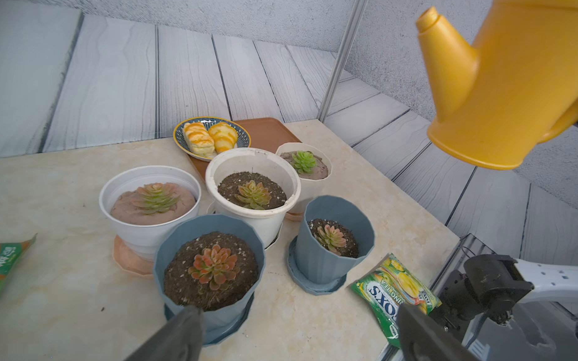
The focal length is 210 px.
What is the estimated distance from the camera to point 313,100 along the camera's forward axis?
34.33 inches

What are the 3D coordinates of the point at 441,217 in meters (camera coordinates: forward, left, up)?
(0.554, -0.414, -0.096)

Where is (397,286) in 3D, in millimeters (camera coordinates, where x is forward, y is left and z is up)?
(382, -206, -189)

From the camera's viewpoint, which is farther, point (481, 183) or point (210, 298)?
point (481, 183)

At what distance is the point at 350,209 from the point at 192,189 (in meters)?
0.269

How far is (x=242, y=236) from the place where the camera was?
0.307 metres

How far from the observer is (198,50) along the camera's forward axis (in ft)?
2.299

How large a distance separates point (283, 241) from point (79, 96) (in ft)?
1.865

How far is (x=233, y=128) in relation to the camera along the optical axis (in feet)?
1.893

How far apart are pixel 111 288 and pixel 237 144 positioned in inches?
14.77

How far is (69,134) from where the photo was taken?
480 millimetres

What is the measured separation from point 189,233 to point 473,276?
0.472m

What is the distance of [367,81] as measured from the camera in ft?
3.228

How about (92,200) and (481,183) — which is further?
(481,183)

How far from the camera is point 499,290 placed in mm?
315

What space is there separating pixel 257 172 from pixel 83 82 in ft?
1.565

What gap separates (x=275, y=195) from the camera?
1.236ft

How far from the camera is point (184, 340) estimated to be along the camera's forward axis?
7.4 cm

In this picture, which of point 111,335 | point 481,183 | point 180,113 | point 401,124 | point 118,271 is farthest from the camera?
point 401,124

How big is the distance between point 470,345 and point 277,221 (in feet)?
1.258

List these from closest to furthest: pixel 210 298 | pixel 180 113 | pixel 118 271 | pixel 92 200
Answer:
pixel 210 298 < pixel 118 271 < pixel 92 200 < pixel 180 113

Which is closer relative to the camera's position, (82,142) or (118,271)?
(118,271)

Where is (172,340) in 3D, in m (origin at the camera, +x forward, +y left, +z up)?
(0.068, 0.039, -0.050)
